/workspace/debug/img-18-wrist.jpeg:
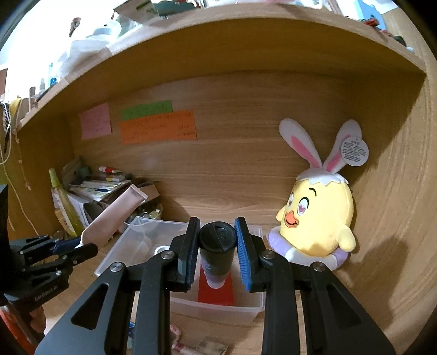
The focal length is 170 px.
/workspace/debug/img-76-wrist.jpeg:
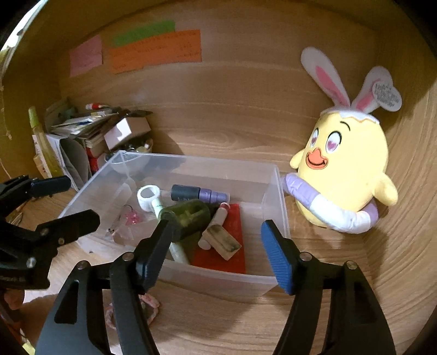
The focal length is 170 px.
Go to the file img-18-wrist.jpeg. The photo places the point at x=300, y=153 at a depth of 0.285 meters.
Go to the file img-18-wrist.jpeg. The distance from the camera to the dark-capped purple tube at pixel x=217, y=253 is 0.099 meters.
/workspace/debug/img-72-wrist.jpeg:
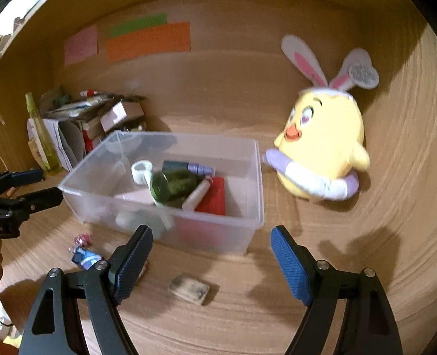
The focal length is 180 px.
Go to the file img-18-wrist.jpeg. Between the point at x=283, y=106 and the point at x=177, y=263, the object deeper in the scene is the point at x=283, y=106.
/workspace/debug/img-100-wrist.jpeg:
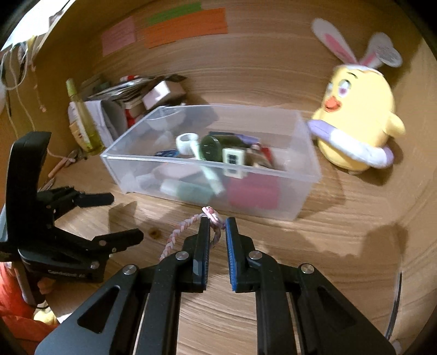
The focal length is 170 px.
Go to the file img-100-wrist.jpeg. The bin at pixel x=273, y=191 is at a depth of 0.152 meters.
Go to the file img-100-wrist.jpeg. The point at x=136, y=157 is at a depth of 0.174 meters.
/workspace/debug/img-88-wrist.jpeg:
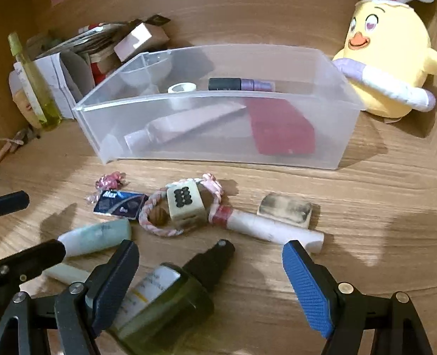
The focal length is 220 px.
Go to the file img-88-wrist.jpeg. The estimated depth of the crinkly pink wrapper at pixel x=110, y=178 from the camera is 0.201 meters.
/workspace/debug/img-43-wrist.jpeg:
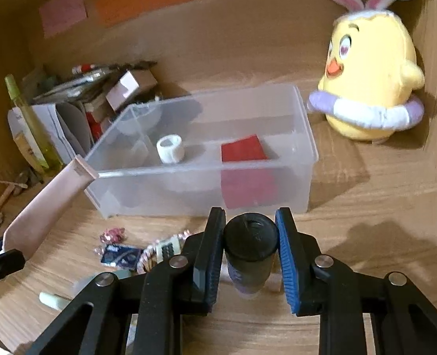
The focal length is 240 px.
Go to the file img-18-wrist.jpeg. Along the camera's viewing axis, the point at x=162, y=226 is 0.324 meters out.
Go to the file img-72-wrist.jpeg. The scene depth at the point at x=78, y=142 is 0.298 meters.
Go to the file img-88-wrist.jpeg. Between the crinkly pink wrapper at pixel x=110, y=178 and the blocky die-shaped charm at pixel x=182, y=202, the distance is 0.096 meters.
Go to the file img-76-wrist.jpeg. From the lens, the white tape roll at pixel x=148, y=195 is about 0.252 meters away.
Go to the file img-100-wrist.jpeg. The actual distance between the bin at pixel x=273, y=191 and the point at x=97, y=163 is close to 0.378 meters.
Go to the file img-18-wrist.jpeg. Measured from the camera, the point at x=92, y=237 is 0.164 meters away.
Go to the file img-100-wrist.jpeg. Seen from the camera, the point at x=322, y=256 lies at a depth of 0.141 meters.
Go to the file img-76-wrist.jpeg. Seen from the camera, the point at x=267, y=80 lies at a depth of 0.235 meters.
